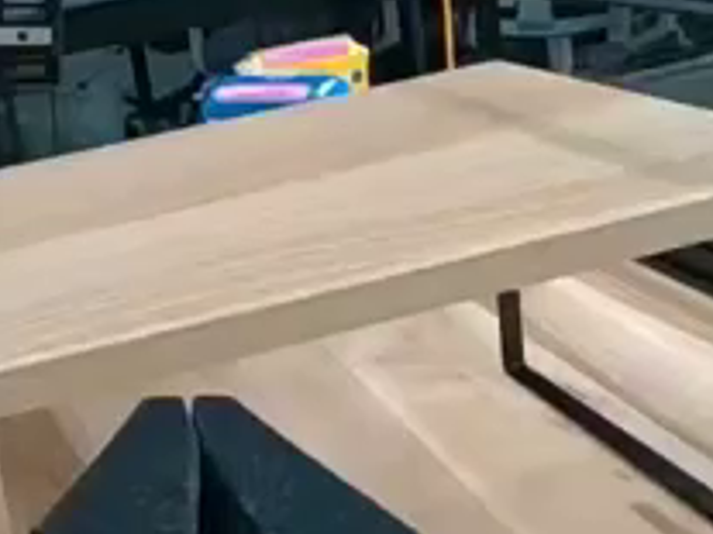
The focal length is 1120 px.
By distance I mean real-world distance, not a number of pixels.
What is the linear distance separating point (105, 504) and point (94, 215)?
29.1 centimetres

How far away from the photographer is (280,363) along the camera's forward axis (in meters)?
0.587

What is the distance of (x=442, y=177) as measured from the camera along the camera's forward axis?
35.4cm

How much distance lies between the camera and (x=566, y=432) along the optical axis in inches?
19.75

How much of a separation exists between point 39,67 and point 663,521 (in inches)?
14.25

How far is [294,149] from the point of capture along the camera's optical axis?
15.91 inches

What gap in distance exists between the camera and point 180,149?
1.384 ft

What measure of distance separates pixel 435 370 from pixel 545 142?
0.685ft

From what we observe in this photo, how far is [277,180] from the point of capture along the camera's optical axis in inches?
14.76

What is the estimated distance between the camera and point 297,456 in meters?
0.090

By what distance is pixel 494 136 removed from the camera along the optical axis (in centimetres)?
39.5

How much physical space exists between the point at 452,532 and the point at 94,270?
194 mm

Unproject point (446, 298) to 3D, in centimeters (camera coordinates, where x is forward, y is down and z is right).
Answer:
(29.1, 0.8, 2.0)

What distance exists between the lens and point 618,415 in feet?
1.686

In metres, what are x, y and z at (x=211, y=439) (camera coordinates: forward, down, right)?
(0.093, 0.014, -0.012)

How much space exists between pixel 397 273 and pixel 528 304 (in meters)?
0.350

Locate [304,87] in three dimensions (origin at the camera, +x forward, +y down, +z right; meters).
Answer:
(0.619, -0.098, -0.031)

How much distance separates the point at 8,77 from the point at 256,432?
0.517 meters
